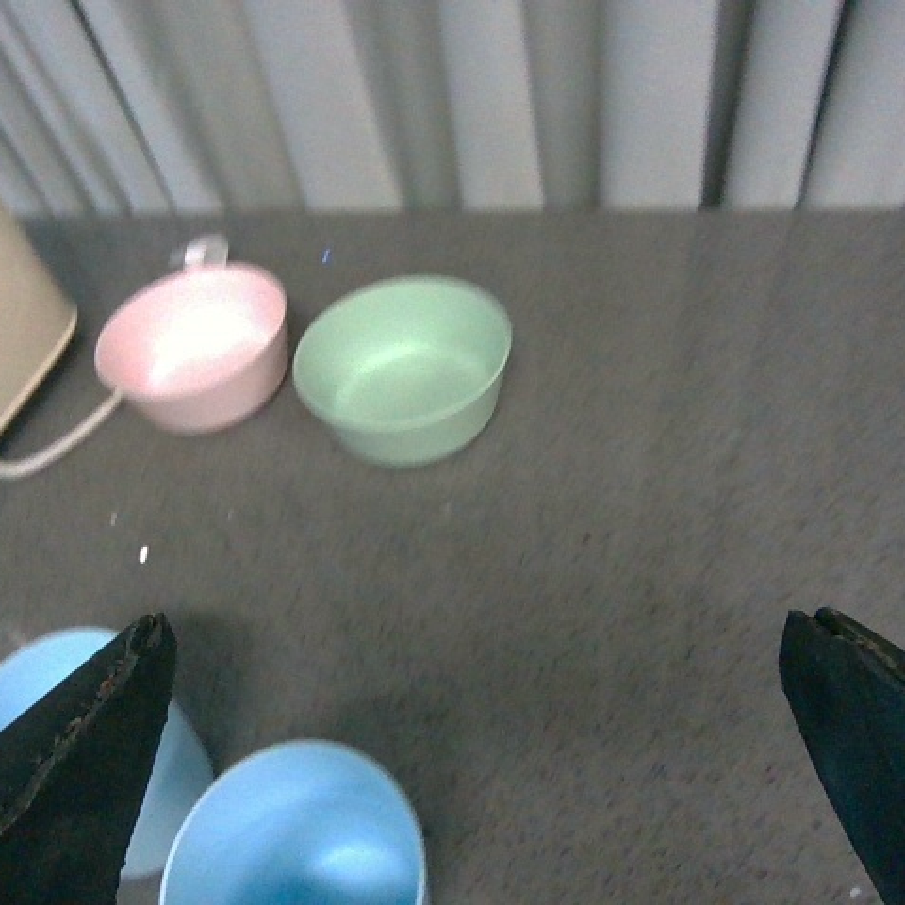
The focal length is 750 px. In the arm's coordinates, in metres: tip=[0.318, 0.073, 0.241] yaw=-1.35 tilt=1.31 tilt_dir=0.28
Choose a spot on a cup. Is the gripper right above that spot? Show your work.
Cup: pixel (308, 824)
Going straight down, the gripper lands: below the image
Error right in the image ≈ -0.074 m
Error up in the image ≈ 0.039 m
Image right, in the arm's axes = (cos(yaw), sin(yaw)) = (cos(-1.35), sin(-1.35)) = (0.219, -0.976)
Image up, in the arm's axes = (-sin(yaw), cos(yaw)) = (0.976, 0.219)
Move = error right × image right + error up × image up = -0.074 × (0.219, -0.976) + 0.039 × (0.976, 0.219) = (0.022, 0.081) m
Target = tip + move = (0.318, 0.073) + (0.022, 0.081) = (0.340, 0.154) m
Distance to move = √(0.022² + 0.081²) = 0.084 m
Lined up (within 0.02 m)? 0.084 ≥ 0.02, so no
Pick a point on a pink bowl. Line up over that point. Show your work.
Pink bowl: pixel (195, 349)
Going straight down, the gripper lands: below the image
Error right in the image ≈ -0.178 m
Error up in the image ≈ 0.339 m
Image right, in the arm's axes = (cos(yaw), sin(yaw)) = (cos(-1.35), sin(-1.35)) = (0.219, -0.976)
Image up, in the arm's axes = (-sin(yaw), cos(yaw)) = (0.976, 0.219)
Move = error right × image right + error up × image up = -0.178 × (0.219, -0.976) + 0.339 × (0.976, 0.219) = (0.292, 0.248) m
Target = tip + move = (0.318, 0.073) + (0.292, 0.248) = (0.610, 0.321) m
Distance to move = √(0.292² + 0.248²) = 0.383 m
Lined up already (within 0.02 m)? 0.383 ≥ 0.02, so no
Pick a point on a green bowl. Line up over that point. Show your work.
Green bowl: pixel (400, 366)
Going straight down, the gripper lands: below the image
Error right in the image ≈ -0.044 m
Error up in the image ≈ 0.305 m
Image right, in the arm's axes = (cos(yaw), sin(yaw)) = (cos(-1.35), sin(-1.35)) = (0.219, -0.976)
Image up, in the arm's axes = (-sin(yaw), cos(yaw)) = (0.976, 0.219)
Move = error right × image right + error up × image up = -0.044 × (0.219, -0.976) + 0.305 × (0.976, 0.219) = (0.288, 0.110) m
Target = tip + move = (0.318, 0.073) + (0.288, 0.110) = (0.606, 0.183) m
Distance to move = √(0.288² + 0.110²) = 0.308 m
Lined up already (within 0.02 m)? 0.308 ≥ 0.02, so no
